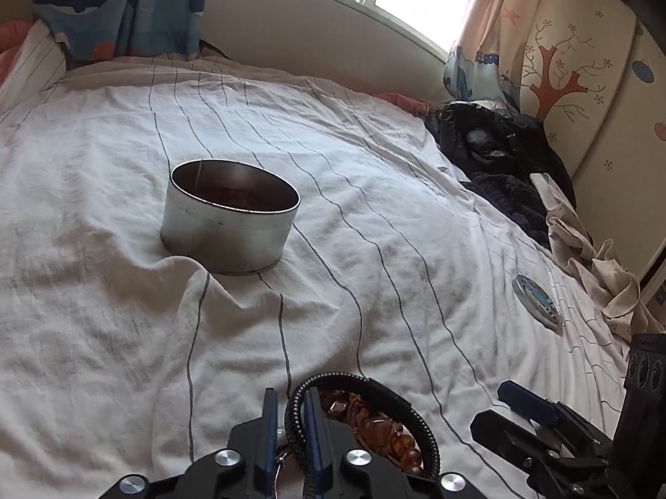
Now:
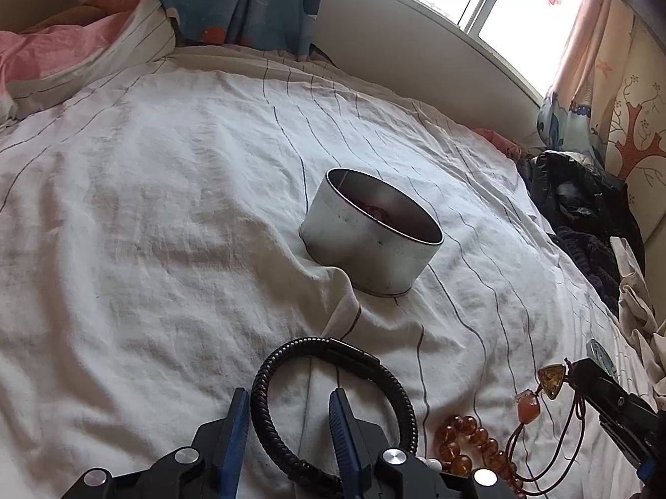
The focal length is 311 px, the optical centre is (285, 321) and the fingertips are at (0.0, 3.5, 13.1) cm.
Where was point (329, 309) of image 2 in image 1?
[174, 298]
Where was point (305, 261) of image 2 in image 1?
[152, 258]
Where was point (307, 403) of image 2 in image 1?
[156, 387]
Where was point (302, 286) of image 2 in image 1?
[142, 281]
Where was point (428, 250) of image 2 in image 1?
[275, 219]
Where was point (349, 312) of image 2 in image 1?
[195, 296]
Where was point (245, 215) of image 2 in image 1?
[93, 229]
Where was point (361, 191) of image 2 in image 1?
[219, 177]
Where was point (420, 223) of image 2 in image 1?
[283, 195]
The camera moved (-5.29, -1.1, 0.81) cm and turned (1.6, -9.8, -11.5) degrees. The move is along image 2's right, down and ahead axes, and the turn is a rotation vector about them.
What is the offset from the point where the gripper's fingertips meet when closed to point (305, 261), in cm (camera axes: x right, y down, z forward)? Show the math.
Same point in image 1: (152, 258)
Lens distortion: too large to triangulate
Estimated depth ~ 16.1 cm
Right of the camera = (x - centre x) * depth / focal length = (305 - 285) * 16.1 / 311 = 1.0 cm
Down from the camera = (y - centre y) * depth / focal length = (261 - 321) * 16.1 / 311 = -3.1 cm
From the fingertips = (right, down, depth) - fingertips = (1.0, -3.1, 16.1) - (0.0, 3.5, 13.1) = (1.0, -6.6, 3.0) cm
Between the fingers? no
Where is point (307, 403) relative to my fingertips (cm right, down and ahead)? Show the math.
Same point in image 1: (156, 387)
Lens distortion: too large to triangulate
Estimated depth ~ 13.0 cm
Right of the camera = (x - centre x) * depth / focal length = (307 - 285) * 13.0 / 311 = 0.9 cm
Down from the camera = (y - centre y) * depth / focal length = (403 - 321) * 13.0 / 311 = 3.4 cm
From the fingertips = (right, down, depth) - fingertips = (0.9, 3.4, 13.0) - (0.0, 3.5, 13.1) = (0.9, -0.1, -0.1) cm
Between the fingers? yes
